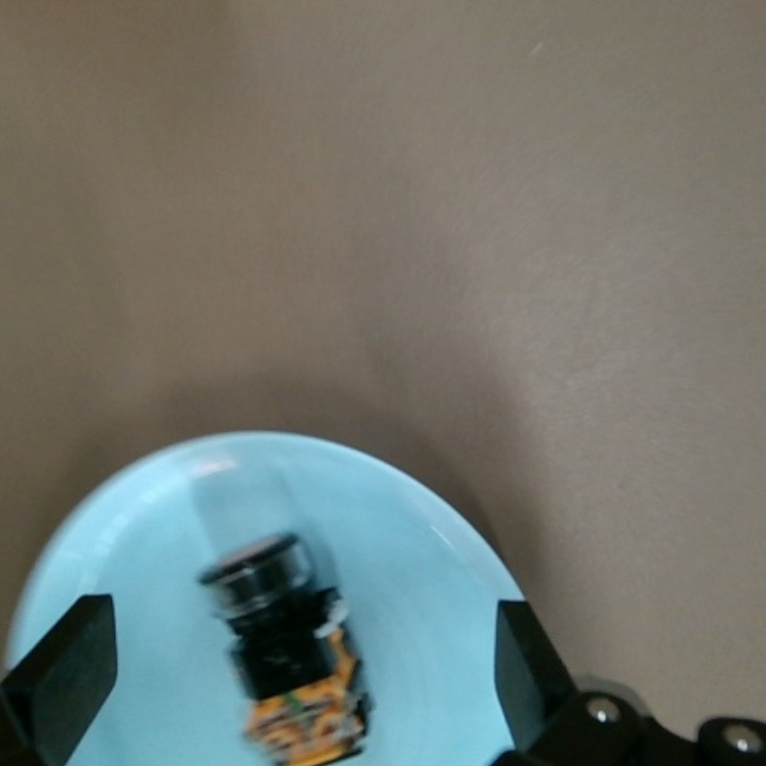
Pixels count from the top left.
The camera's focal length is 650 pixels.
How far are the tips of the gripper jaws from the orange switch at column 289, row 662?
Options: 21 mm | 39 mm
39 mm
